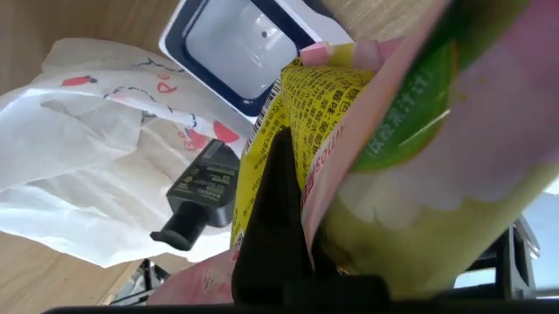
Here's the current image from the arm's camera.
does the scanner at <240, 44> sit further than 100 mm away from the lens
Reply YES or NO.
YES
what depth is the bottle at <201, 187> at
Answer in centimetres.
The camera is 27.2 cm from the bottle at <201, 187>.
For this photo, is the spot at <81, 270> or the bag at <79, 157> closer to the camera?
The bag at <79, 157> is nearer.
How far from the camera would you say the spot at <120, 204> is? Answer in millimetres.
Maybe 369 mm.
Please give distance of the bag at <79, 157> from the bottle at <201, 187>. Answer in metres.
Approximately 0.182 m.
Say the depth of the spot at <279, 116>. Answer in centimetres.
12.6 cm or so.
